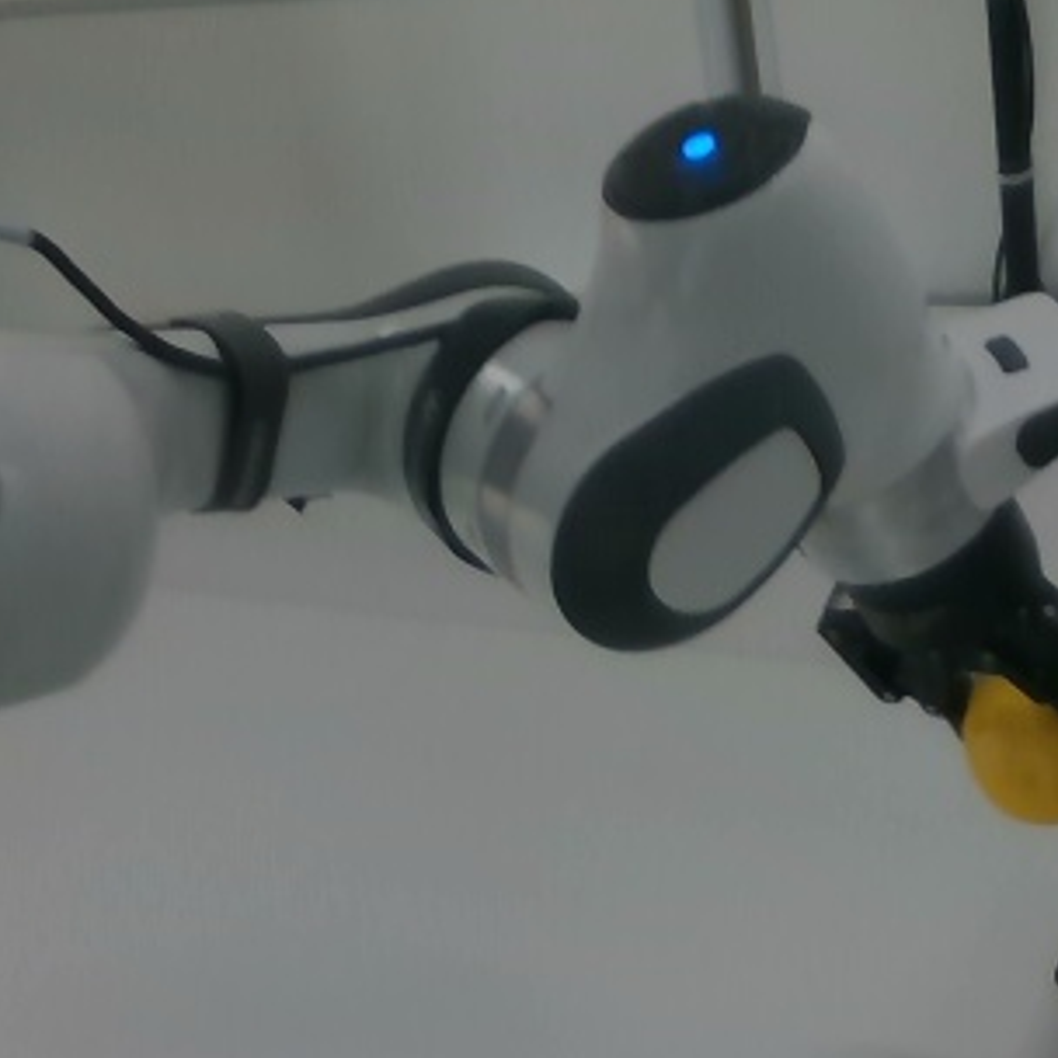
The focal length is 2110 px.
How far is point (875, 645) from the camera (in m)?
0.904
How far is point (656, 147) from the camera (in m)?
0.686
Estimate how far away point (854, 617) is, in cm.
89.1
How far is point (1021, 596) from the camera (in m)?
0.811
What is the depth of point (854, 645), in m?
0.896
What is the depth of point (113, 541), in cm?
57.3
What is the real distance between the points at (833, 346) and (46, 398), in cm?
26.2
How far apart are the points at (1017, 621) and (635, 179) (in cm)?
25.1
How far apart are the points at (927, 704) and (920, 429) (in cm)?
20.5
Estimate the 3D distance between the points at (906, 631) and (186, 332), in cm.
29.7
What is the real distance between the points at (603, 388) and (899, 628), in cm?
19.4
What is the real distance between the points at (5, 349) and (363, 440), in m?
0.192
